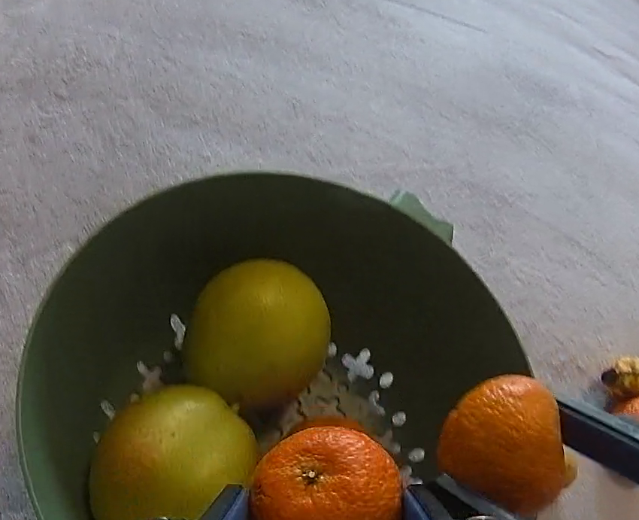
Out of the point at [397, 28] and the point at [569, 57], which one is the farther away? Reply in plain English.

The point at [569, 57], I'd say.

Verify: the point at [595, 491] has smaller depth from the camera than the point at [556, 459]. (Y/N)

N

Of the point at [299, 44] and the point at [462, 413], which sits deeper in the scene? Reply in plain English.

The point at [299, 44], it's more distant.

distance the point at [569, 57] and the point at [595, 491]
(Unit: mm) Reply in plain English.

Close to 588 millimetres.

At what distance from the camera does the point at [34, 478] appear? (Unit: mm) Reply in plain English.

The depth is 141 millimetres.

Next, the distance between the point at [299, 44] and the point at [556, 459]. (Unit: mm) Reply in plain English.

Somewhere around 397 millimetres.

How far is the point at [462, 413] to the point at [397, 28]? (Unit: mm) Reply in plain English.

About 467 millimetres apart.

